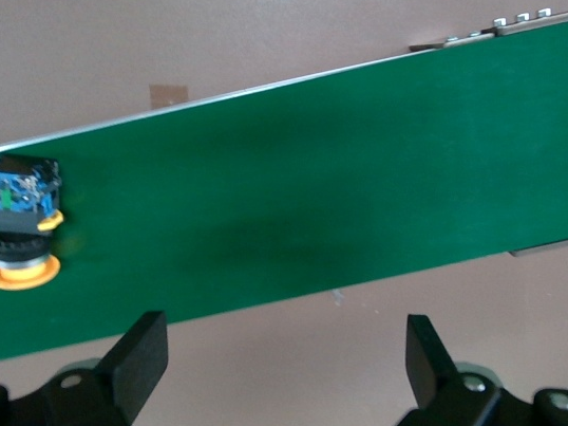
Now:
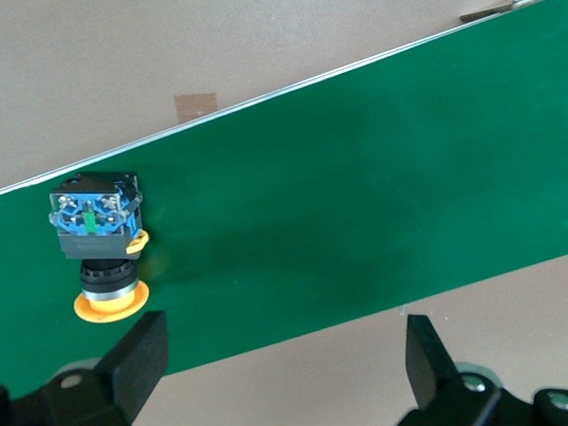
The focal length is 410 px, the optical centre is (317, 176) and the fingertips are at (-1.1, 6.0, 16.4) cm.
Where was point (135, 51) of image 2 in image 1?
[118, 40]
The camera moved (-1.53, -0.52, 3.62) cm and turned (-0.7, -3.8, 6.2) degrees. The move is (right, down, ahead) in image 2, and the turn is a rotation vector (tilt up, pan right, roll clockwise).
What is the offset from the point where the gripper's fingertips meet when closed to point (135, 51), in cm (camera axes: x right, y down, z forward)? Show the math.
Match in image 1: (118, 40)
Lens distortion: small
Corrected for the turn = (118, 40) rotated by (0.7, 3.8, -6.2) degrees = (137, 59)
Parallax in y = 59 − 51 = 8 px, too small to triangulate
Depth by eye ≈ 27.3 cm
Right of the camera = (x − centre x) × depth / focal length = (135 − 317) × 27.3 / 410 = -12.1 cm
Down from the camera = (y − centre y) × depth / focal length = (51 − 176) × 27.3 / 410 = -8.3 cm
Offset = (right, down, depth) − fingertips = (-12.1, -8.3, 27.3) − (-1.1, 6.0, 16.4) = (-11.0, -14.3, 10.9) cm
Would closing now pinch that exact spot? no
